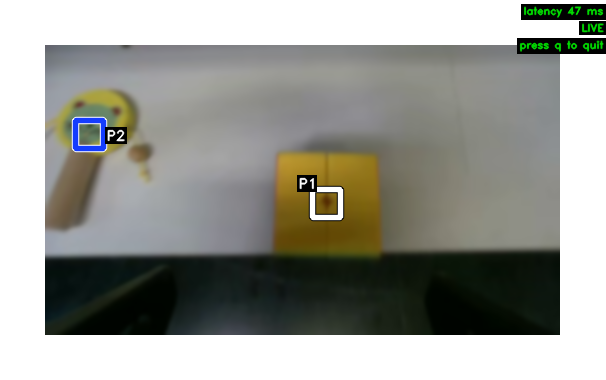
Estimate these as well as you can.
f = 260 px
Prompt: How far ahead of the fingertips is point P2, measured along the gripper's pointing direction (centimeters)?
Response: 10.7cm

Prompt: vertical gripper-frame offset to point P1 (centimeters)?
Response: up by 1.7cm

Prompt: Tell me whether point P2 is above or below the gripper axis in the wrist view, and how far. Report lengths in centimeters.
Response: up by 2.3cm

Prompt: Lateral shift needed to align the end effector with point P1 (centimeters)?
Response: right by 1.0cm

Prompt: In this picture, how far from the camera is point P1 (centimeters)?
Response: 11.1cm

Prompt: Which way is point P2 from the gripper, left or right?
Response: left

